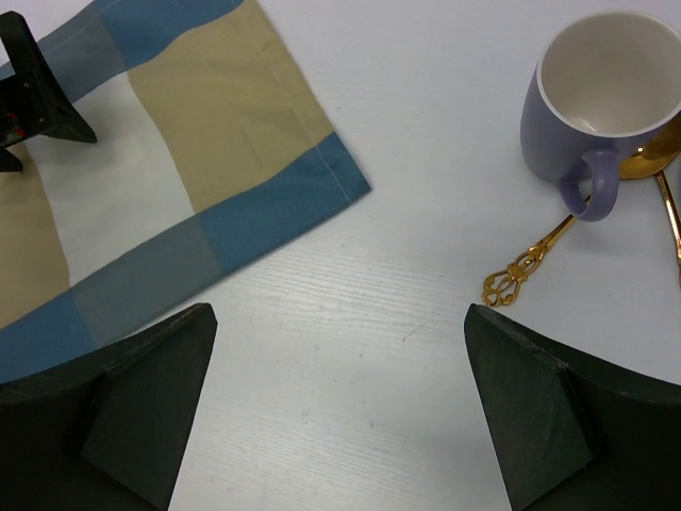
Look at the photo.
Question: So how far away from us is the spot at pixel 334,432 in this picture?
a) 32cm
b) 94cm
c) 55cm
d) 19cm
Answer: a)

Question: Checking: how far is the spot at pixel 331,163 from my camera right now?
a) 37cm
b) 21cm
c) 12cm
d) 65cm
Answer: a)

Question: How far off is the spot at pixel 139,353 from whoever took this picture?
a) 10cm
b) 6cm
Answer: a)

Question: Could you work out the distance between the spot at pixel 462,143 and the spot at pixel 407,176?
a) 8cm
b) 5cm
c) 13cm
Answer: b)

